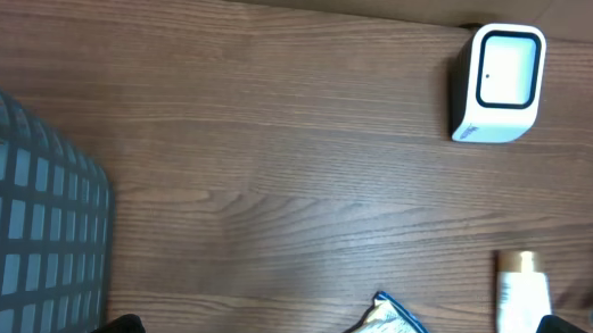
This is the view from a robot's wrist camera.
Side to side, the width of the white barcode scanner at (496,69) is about 0.105 metres.
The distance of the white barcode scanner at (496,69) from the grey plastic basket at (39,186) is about 0.451 metres.
